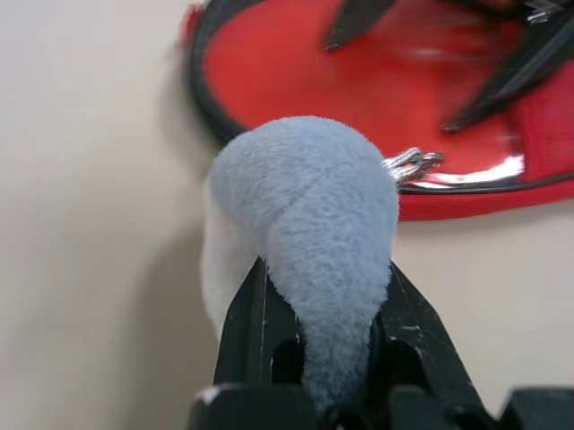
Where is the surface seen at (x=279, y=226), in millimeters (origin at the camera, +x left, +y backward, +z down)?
(1, -69, 2)

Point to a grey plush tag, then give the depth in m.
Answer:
[309, 215], 0.066 m

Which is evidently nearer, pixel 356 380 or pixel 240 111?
pixel 356 380

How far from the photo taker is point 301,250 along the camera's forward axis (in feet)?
0.21

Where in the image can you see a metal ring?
(413, 162)

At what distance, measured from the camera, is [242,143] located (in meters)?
0.08

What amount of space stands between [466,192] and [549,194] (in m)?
0.04

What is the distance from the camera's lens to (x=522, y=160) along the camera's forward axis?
14.7 cm

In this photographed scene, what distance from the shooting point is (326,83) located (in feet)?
0.56

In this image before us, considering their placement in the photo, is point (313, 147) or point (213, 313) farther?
point (213, 313)

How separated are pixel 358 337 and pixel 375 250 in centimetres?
1.6

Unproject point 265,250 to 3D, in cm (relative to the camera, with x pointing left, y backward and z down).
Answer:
(0.4, -7.2, 0.7)

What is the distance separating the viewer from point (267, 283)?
2.62 inches

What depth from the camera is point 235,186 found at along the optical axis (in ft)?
0.27

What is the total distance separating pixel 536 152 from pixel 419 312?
0.12 meters

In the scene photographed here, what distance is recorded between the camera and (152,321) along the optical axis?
0.405ft

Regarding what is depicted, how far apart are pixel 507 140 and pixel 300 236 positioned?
5.22 inches

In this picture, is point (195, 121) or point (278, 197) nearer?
point (278, 197)

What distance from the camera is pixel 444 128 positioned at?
155mm
